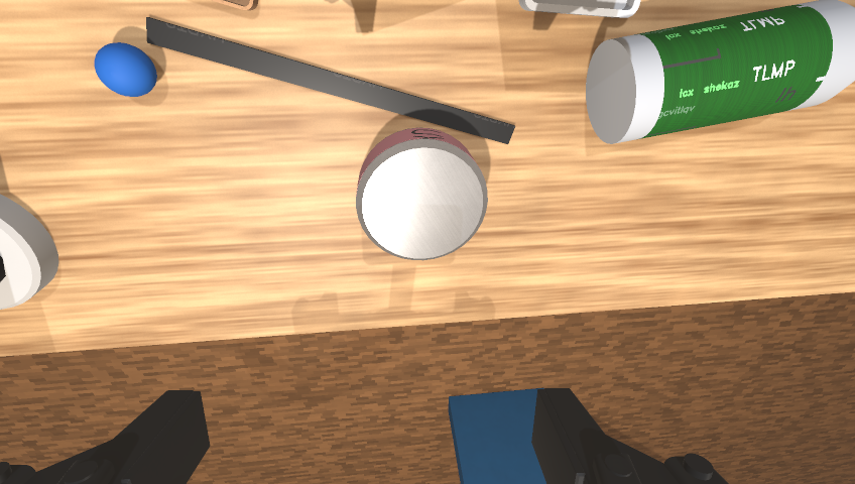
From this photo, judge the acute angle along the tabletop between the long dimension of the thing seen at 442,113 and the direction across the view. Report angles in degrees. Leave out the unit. 17
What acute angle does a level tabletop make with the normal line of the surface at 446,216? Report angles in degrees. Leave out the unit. 90
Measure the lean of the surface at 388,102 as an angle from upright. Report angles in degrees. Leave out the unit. 90
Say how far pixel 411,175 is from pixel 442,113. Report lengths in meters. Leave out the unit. 0.05
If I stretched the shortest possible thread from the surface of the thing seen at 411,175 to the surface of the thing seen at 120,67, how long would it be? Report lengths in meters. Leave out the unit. 0.12
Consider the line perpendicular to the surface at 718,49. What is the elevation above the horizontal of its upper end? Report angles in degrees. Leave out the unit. 52
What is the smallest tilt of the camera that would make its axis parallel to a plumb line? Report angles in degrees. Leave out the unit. 31
